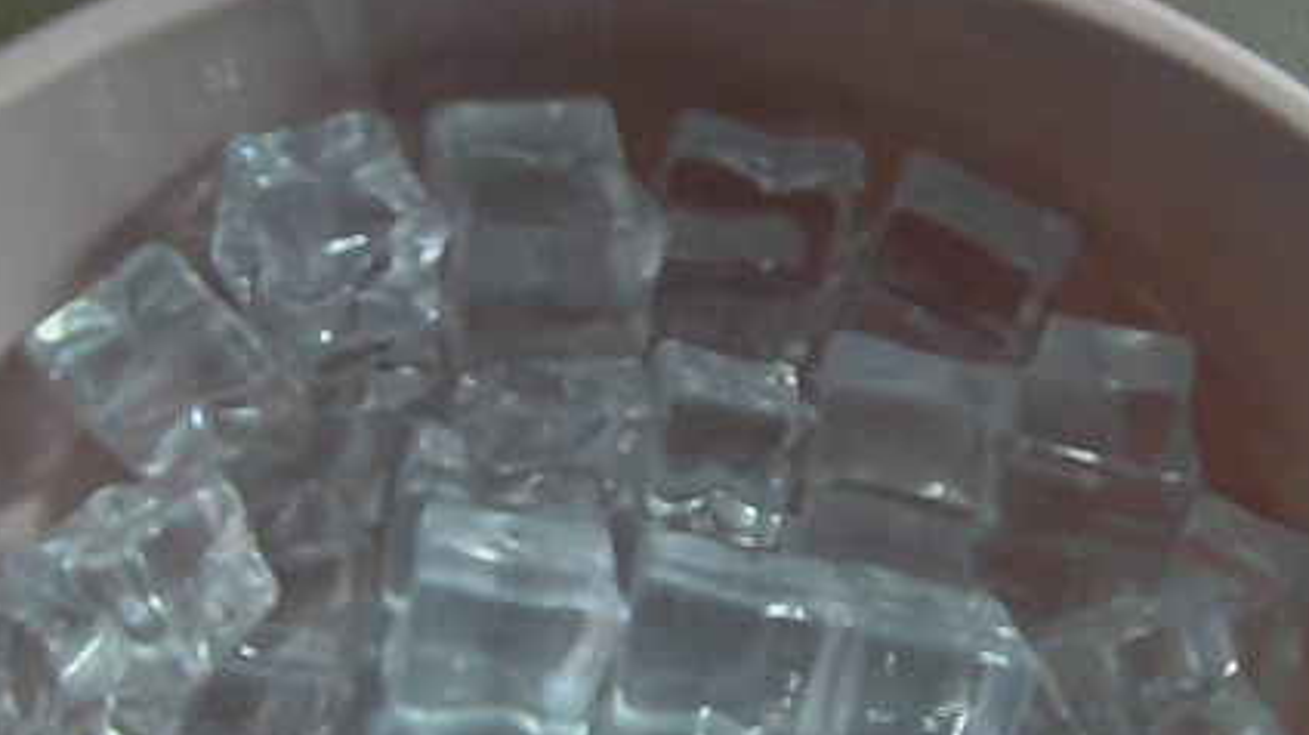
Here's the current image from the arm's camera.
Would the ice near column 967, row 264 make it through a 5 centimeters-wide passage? yes
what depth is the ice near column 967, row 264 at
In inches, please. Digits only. 6.6
